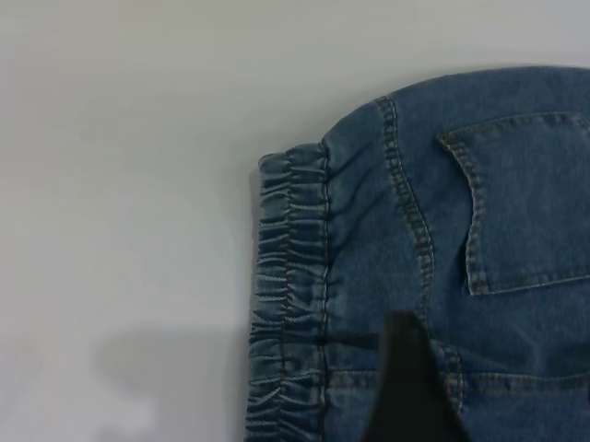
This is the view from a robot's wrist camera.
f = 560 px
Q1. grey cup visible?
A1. no

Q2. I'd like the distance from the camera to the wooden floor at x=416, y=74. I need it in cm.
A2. no wooden floor in this image

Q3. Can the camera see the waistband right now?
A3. yes

